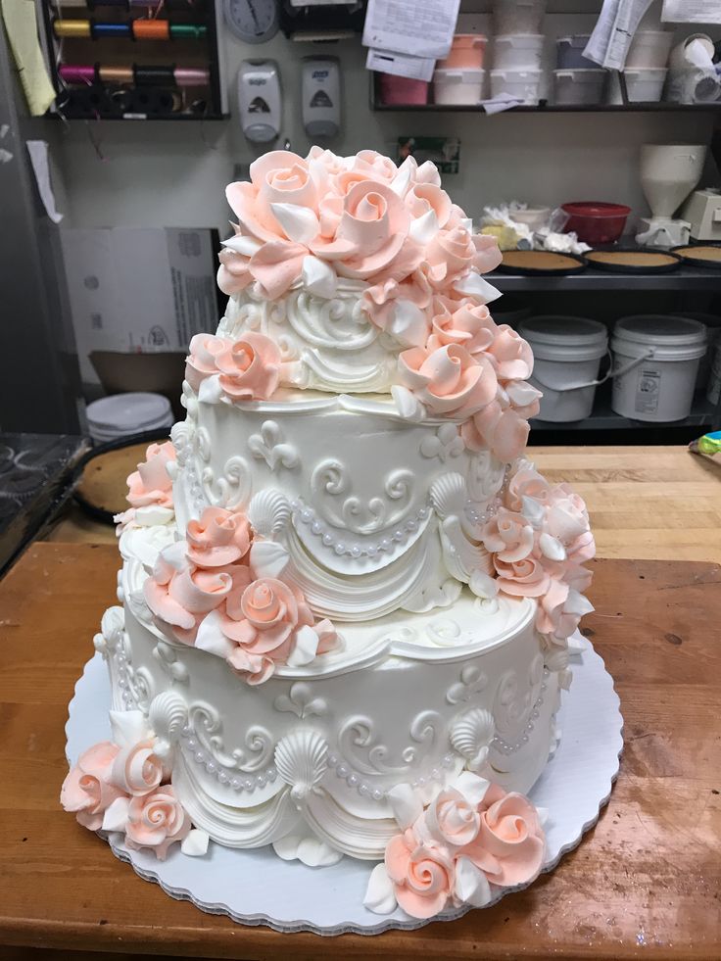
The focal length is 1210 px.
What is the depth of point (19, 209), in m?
3.21
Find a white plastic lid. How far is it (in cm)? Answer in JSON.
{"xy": [659, 337], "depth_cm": 352.3}
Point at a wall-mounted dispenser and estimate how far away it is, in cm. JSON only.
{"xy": [321, 96], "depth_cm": 358.4}
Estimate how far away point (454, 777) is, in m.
2.08
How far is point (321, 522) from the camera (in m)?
2.04
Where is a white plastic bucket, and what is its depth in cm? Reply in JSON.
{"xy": [655, 366], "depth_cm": 358.0}
